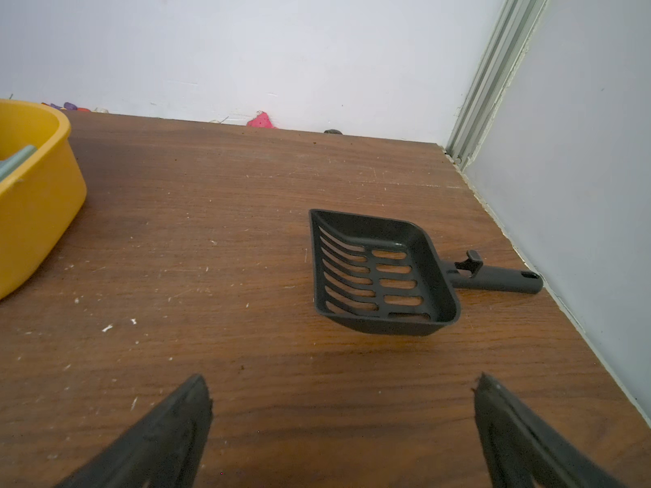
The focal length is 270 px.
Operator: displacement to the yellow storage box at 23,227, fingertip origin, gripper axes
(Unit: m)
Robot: left 0.204 metres, then up 0.015 metres, then forward 0.096 metres
